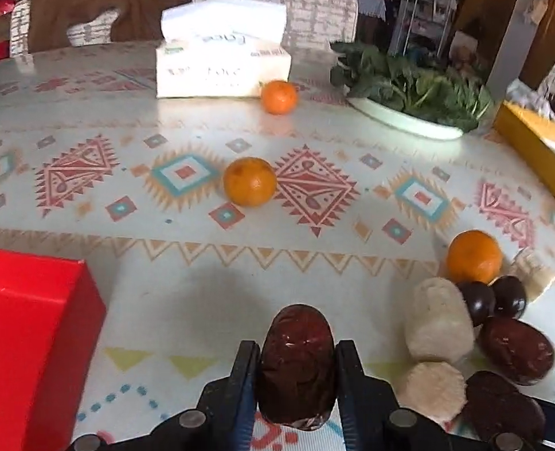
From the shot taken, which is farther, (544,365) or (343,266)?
(343,266)

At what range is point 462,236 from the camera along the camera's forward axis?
0.633ft

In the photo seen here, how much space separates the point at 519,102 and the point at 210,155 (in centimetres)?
60.2

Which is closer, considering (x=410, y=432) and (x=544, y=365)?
(x=410, y=432)

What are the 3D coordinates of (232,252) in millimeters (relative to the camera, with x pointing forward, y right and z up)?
(199, -26, -15)

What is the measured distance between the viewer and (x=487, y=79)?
263.2 cm

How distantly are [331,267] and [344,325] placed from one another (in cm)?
3.9

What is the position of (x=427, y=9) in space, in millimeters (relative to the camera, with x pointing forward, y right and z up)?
(3044, 1555, 2387)

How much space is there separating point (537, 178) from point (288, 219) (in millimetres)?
349

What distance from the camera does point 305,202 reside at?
24.2 cm

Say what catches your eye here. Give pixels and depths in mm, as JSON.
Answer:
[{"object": "desk", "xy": [183, 284], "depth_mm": 178}, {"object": "dark red date-like fruit", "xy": [296, 368], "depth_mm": 104}]

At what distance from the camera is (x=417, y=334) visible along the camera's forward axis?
14.3 cm

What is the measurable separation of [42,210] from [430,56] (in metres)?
4.00

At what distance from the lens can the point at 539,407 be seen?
109 mm

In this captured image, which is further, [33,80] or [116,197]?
[33,80]

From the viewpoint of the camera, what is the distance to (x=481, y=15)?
267.0cm

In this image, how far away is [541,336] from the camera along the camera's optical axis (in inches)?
5.53

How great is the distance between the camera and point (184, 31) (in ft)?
1.07
